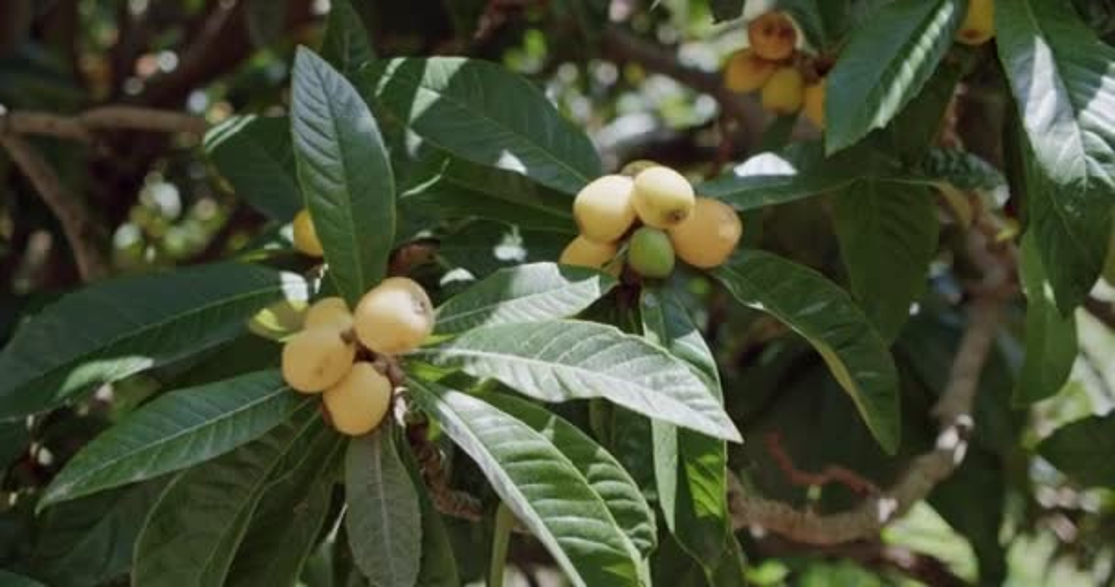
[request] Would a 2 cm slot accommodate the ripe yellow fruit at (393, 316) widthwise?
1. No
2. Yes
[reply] 1
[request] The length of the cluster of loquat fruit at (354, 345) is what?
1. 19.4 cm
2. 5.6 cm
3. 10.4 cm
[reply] 3
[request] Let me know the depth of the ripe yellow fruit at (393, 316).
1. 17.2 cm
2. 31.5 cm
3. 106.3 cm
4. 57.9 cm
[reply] 3
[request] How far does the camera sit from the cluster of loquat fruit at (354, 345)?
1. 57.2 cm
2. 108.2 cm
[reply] 2
